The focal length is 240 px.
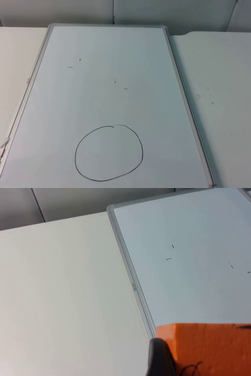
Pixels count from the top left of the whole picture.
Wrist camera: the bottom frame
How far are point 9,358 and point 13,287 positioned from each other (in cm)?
16.6

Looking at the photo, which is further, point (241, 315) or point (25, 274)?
point (25, 274)

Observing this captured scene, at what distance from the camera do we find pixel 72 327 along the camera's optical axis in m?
0.467

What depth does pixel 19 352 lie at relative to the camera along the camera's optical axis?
0.443 metres

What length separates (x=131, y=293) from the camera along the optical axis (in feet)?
1.665

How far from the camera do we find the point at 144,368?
41.3 centimetres

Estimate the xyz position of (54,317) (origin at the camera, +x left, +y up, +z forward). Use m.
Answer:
(0.145, -0.061, 0.482)

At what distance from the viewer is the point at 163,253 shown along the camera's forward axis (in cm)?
56.5

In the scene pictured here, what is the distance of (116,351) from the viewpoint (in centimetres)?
43.4

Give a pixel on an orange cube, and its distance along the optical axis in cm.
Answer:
(208,346), 10.3 cm

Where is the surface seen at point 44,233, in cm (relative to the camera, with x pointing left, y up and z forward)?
(21.4, 13.7, 63.1)

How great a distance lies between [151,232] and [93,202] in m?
0.214

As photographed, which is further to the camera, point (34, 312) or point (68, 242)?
point (68, 242)

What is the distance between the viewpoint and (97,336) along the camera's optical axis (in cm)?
45.3

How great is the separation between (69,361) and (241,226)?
0.511 meters

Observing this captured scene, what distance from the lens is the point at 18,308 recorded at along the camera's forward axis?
49.9 centimetres

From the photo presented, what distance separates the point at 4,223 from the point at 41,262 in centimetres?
23.8

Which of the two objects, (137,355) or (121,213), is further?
(121,213)
